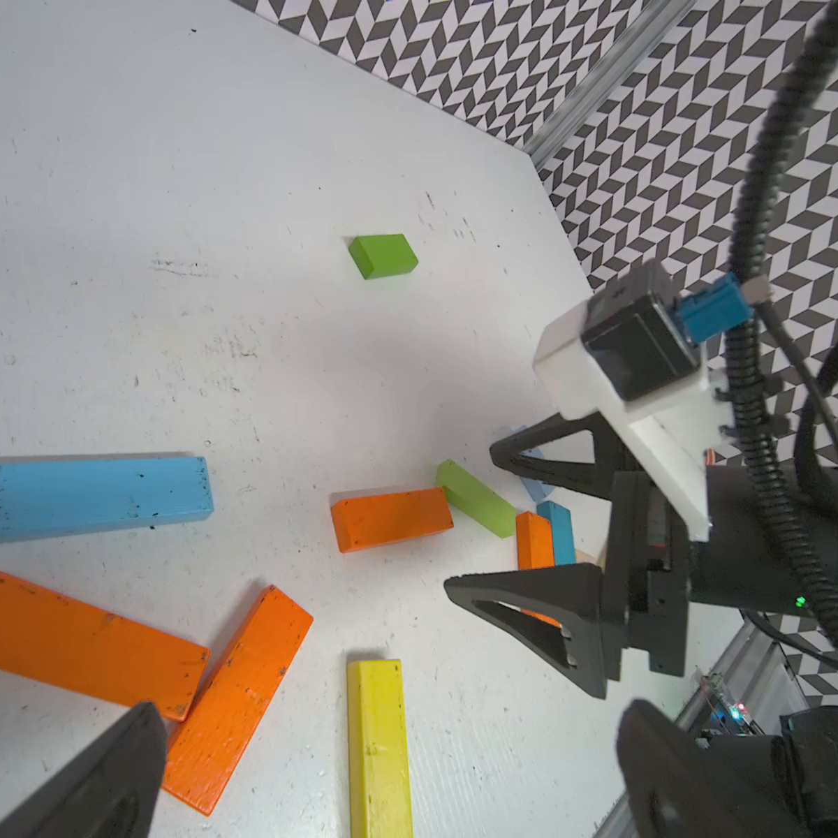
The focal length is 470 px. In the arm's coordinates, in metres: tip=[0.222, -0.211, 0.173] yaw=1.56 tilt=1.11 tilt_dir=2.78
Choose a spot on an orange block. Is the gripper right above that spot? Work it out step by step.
Orange block: pixel (26, 630)
Going straight down, the gripper lands at: (170, 728)
Error right in the image ~ -0.063 m
Error up in the image ~ 0.031 m
Image right, in the arm's axes = (cos(yaw), sin(yaw)) = (cos(1.56), sin(1.56)) = (0.011, 1.000)
Image up, in the arm's axes = (-sin(yaw), cos(yaw)) = (-1.000, 0.011)
Move = error right * image right + error up * image up = -0.063 * (0.011, 1.000) + 0.031 * (-1.000, 0.011) = (-0.032, -0.063) m
Target = tip + move = (0.222, -0.211) + (-0.032, -0.063) = (0.190, -0.274) m
Length of the move = sqrt((-0.032)**2 + (-0.063)**2) = 0.071 m
Lined up (within 0.02 m)? 0.071 >= 0.02, so no
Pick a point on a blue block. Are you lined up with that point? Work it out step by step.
Blue block: pixel (49, 498)
Going straight down, the gripper lands at: (170, 728)
Error right in the image ~ -0.070 m
Error up in the image ~ 0.079 m
Image right, in the arm's axes = (cos(yaw), sin(yaw)) = (cos(1.56), sin(1.56)) = (0.011, 1.000)
Image up, in the arm's axes = (-sin(yaw), cos(yaw)) = (-1.000, 0.011)
Move = error right * image right + error up * image up = -0.070 * (0.011, 1.000) + 0.079 * (-1.000, 0.011) = (-0.080, -0.069) m
Target = tip + move = (0.222, -0.211) + (-0.080, -0.069) = (0.142, -0.280) m
Length of the move = sqrt((-0.080)**2 + (-0.069)**2) = 0.106 m
Lined up (within 0.02 m)? 0.106 >= 0.02, so no
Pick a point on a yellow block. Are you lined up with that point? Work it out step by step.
Yellow block: pixel (380, 758)
Going straight down, the gripper lands at: (170, 728)
Error right in the image ~ 0.103 m
Error up in the image ~ -0.011 m
Image right, in the arm's axes = (cos(yaw), sin(yaw)) = (cos(1.56), sin(1.56)) = (0.011, 1.000)
Image up, in the arm's axes = (-sin(yaw), cos(yaw)) = (-1.000, 0.011)
Move = error right * image right + error up * image up = 0.103 * (0.011, 1.000) + (-0.011) * (-1.000, 0.011) = (0.012, 0.103) m
Target = tip + move = (0.222, -0.211) + (0.012, 0.103) = (0.234, -0.108) m
Length of the move = sqrt(0.012**2 + 0.103**2) = 0.104 m
Lined up (within 0.02 m)? 0.104 >= 0.02, so no
